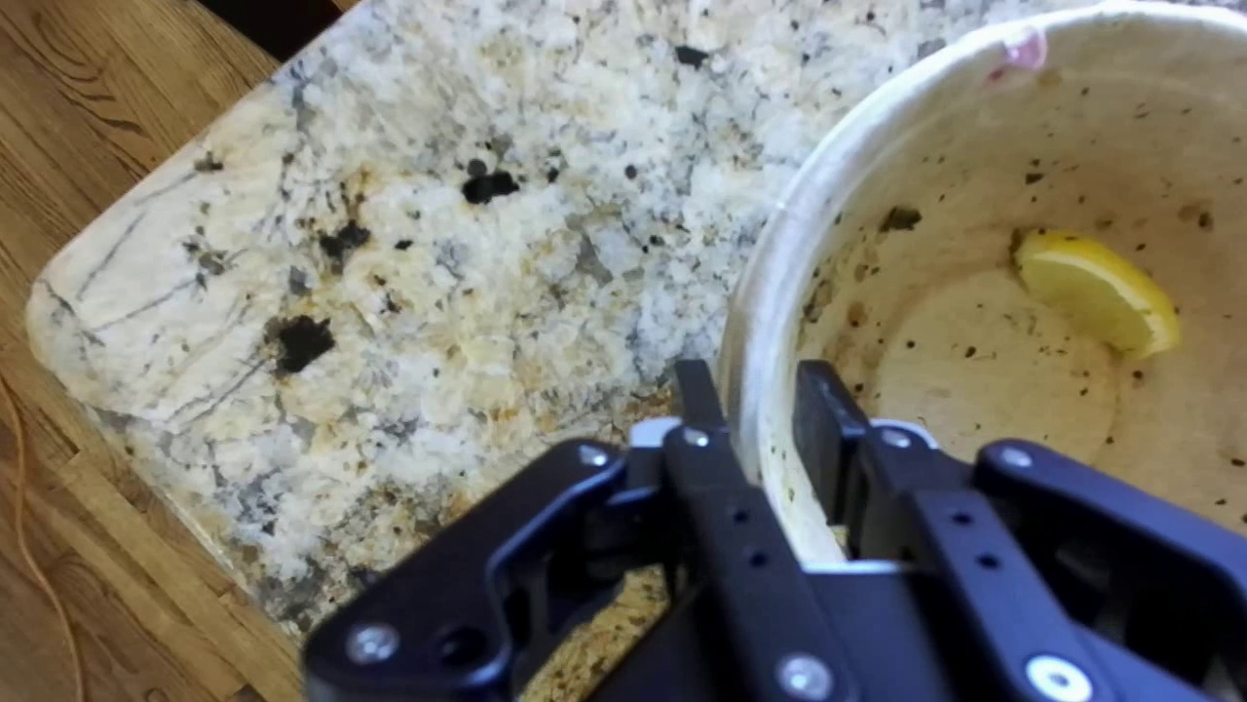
Operator: Estimate the actual length of the lemon wedge. Answer in cm.
Robot: Maybe 5.5 cm.
Operator: How wide is the lemon wedge, for grasping purposes (cm)?
Robot: About 2.5 cm.
